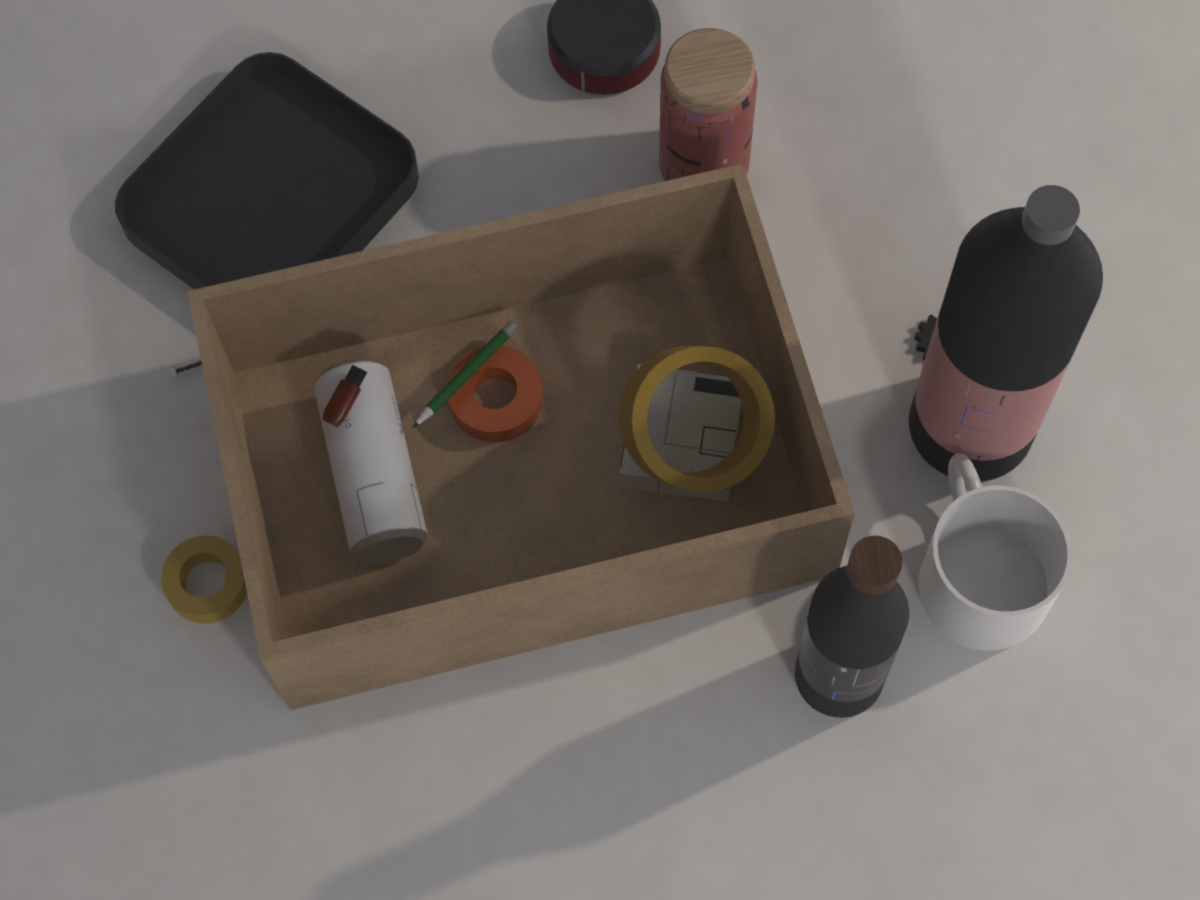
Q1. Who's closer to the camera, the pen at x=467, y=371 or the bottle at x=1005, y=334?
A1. The bottle.

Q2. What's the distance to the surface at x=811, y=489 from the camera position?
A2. 1.40 m.

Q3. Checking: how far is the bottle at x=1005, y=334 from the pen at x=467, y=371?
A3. 0.39 m.

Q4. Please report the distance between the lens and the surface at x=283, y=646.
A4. 1.29 m.

